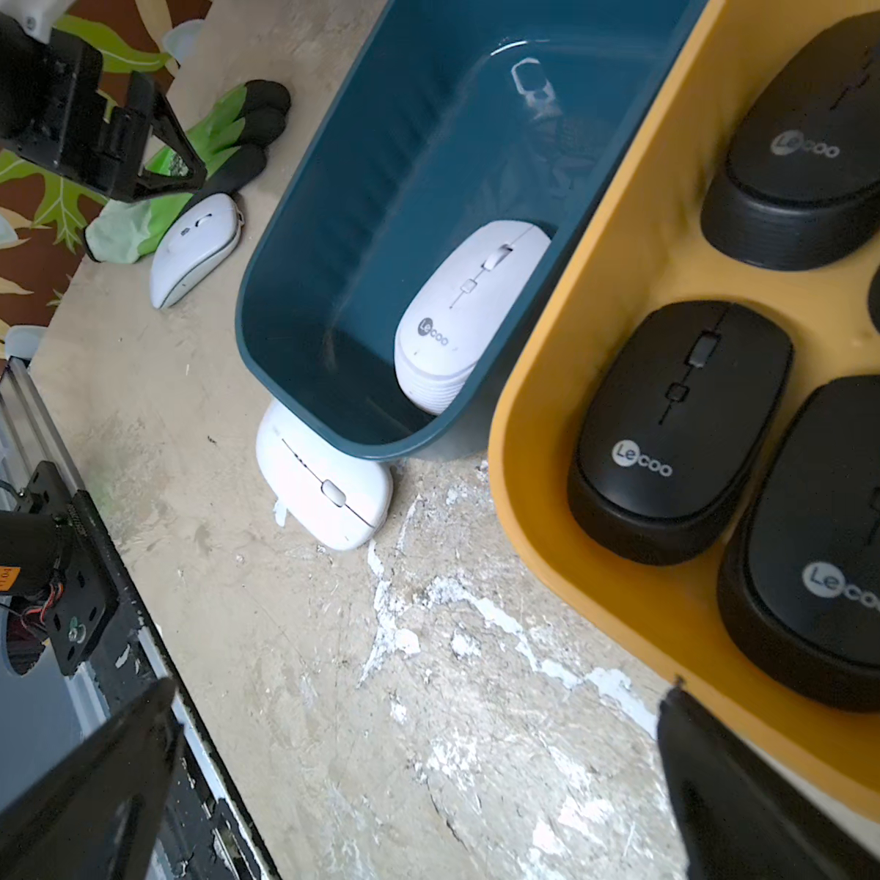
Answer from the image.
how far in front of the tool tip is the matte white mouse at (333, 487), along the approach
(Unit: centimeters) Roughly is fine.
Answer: 16
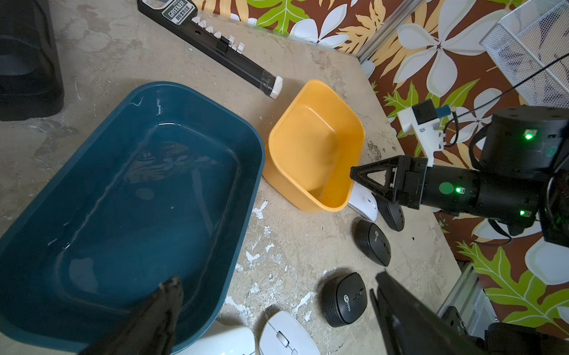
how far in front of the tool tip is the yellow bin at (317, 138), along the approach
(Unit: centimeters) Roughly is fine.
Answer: 36
